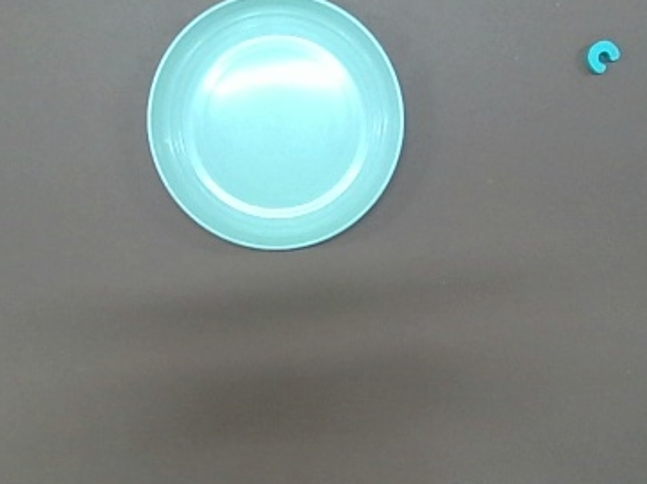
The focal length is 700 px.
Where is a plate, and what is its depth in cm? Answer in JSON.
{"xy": [276, 111], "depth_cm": 55.0}
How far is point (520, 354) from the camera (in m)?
0.585
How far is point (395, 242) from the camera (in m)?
0.571
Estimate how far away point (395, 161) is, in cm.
53.9
